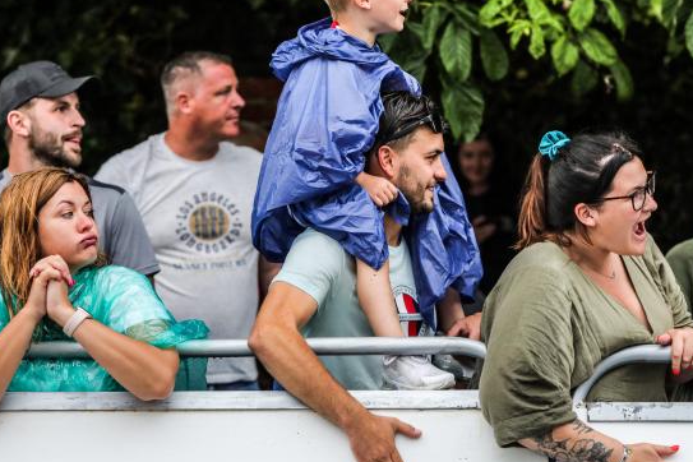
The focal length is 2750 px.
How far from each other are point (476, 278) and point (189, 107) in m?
2.74

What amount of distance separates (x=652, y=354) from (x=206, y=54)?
469cm

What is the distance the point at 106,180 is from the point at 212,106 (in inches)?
21.8

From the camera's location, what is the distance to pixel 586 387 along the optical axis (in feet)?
24.9

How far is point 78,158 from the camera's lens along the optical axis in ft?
34.6

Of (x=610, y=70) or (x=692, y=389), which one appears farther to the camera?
(x=610, y=70)

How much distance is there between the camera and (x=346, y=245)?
26.5 feet

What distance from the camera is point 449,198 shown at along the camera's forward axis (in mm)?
8823

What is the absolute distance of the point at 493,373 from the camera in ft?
24.1

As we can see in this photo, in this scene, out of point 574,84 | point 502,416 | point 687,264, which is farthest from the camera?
point 574,84

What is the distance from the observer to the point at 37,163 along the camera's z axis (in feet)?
34.0

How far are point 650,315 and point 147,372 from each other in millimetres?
1455

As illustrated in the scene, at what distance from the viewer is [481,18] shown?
11.1 meters

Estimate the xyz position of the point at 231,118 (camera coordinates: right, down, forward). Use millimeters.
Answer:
(-480, -472, 11496)

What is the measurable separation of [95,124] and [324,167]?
22.0 ft

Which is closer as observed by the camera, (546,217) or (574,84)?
(546,217)

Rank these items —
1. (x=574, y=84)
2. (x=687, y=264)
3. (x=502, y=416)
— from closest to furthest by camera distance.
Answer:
(x=502, y=416) → (x=687, y=264) → (x=574, y=84)

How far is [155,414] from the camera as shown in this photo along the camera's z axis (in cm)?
792

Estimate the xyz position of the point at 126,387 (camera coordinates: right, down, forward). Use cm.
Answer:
(-61, 44, 771)

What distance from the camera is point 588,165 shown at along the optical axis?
7.79 metres

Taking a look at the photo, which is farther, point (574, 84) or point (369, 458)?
point (574, 84)

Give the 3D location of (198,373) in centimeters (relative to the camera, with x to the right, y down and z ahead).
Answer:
(-47, 45, 866)

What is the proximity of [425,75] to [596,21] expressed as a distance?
87 centimetres
